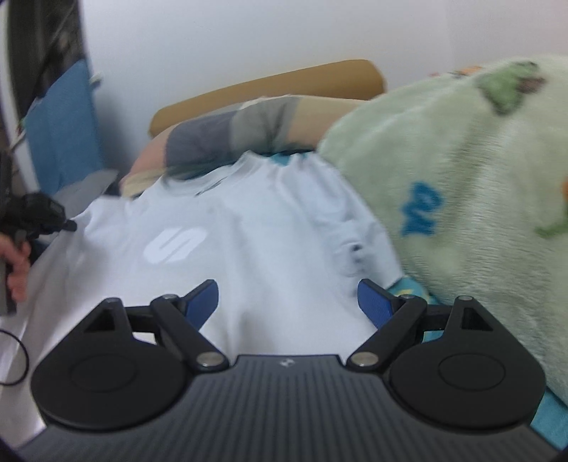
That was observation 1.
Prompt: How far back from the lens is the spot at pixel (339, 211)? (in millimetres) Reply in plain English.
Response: 245 mm or so.

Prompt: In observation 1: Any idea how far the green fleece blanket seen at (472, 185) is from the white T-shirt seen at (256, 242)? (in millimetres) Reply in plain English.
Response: That's roughly 219 mm.

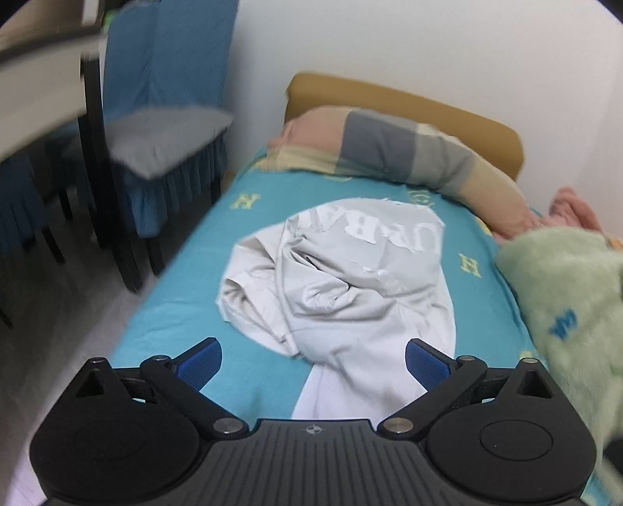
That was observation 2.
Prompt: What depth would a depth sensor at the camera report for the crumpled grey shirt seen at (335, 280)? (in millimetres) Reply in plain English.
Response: About 285 mm.

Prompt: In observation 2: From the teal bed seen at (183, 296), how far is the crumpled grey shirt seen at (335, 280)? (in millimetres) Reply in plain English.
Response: That's roughly 182 mm.

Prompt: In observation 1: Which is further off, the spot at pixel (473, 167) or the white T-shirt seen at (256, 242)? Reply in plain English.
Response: The white T-shirt seen at (256, 242), I'd say.

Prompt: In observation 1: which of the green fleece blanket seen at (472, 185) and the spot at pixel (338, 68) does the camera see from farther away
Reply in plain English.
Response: Looks like the spot at pixel (338, 68).

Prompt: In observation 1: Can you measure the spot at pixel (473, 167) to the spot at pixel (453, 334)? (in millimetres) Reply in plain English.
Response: Around 171 mm.

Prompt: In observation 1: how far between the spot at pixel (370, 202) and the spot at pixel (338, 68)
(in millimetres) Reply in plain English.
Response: roughly 721 mm

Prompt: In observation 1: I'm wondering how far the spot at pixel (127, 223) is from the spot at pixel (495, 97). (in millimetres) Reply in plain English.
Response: ~528 mm

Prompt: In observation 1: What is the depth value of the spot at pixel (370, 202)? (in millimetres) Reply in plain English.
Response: Its depth is about 253 mm.

